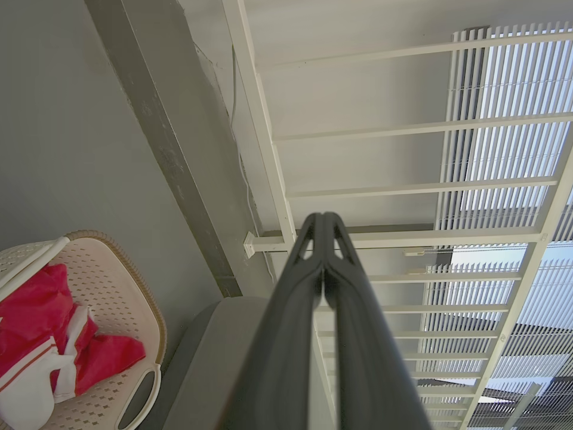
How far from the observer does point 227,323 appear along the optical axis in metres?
0.704

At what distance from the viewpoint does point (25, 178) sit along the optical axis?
0.440 metres

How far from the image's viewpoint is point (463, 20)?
0.706 meters

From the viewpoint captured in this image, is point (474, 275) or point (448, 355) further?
point (448, 355)

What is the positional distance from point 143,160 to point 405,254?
0.870 meters

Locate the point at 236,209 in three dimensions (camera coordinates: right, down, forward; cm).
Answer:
(-16.1, -1.7, 97.1)

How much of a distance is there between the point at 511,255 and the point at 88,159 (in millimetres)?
1269

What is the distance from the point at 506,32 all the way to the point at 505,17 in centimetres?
5.5

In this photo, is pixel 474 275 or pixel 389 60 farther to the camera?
pixel 474 275

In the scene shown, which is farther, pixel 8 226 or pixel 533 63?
pixel 533 63

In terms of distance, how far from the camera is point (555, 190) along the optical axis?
731 millimetres

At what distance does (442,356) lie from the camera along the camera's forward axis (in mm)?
1244

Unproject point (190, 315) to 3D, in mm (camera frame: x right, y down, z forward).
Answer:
(-259, 273, 820)

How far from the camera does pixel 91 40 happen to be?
21.63 inches

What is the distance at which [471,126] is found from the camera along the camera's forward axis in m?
0.663

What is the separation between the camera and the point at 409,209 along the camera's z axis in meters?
1.076

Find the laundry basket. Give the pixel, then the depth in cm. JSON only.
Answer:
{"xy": [115, 274], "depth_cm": 46.1}

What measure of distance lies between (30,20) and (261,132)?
46.7 cm
